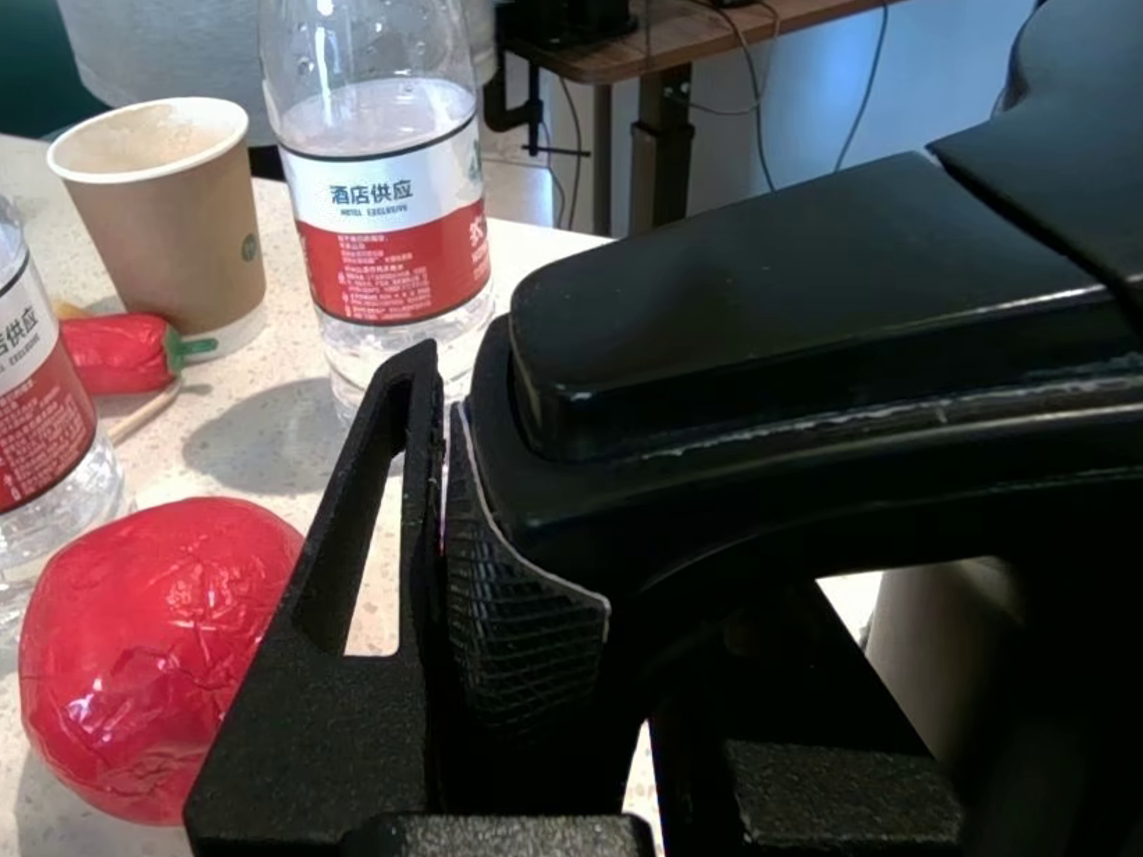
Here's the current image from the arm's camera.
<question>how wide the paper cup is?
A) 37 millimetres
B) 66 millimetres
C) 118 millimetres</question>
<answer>B</answer>
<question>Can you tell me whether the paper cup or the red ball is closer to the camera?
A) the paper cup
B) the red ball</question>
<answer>B</answer>
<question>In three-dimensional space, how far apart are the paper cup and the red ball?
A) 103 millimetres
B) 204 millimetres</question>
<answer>B</answer>
